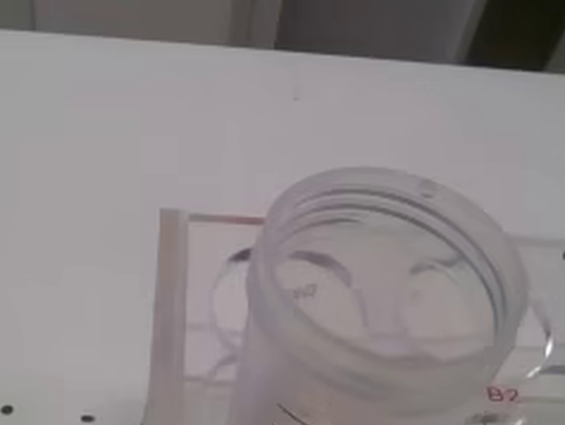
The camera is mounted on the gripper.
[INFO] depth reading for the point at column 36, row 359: 20 cm
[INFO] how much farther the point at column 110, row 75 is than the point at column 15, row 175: 4 cm
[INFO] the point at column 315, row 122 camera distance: 29 cm
